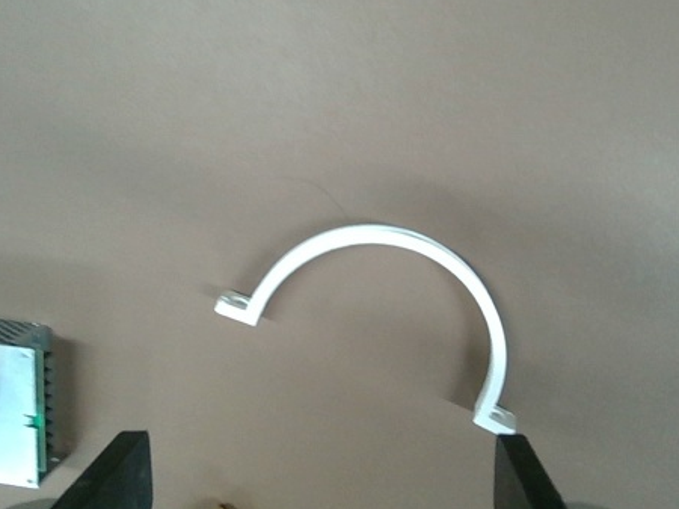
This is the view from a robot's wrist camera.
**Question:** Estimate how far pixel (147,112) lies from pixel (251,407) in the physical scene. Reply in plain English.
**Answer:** Estimated: 20.3 centimetres.

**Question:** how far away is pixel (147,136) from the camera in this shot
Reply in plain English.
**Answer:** It's roughly 36.6 centimetres from the lens.

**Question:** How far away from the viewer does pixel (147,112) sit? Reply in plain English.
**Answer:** Pixel (147,112) sits about 36.3 centimetres away.

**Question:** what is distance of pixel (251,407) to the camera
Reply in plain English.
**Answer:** 39.9 centimetres from the camera.

